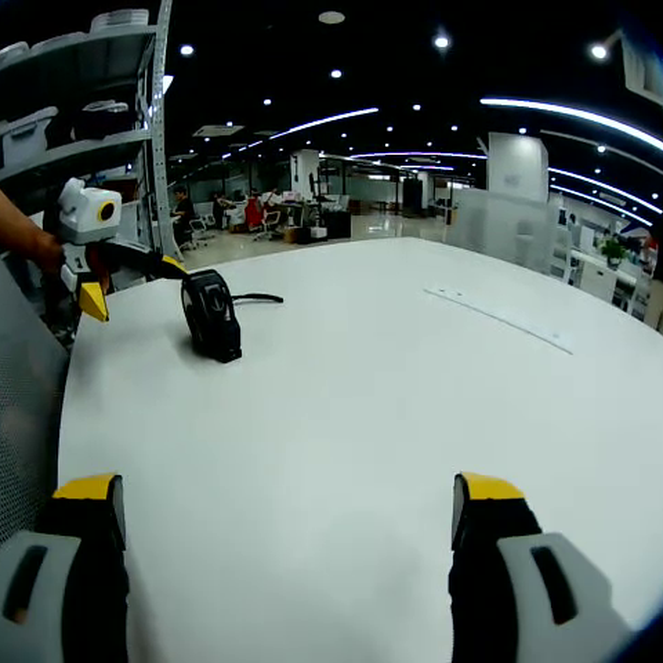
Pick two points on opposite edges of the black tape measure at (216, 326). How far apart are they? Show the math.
True size ≈ 7.4 cm
Edge pixels: (205, 355), (230, 295)
Apparent size = √((230 − 205)² + (355 − 295)²) = 65 px
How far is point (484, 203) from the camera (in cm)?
87.4
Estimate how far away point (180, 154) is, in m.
4.989
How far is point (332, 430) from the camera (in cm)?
21.6
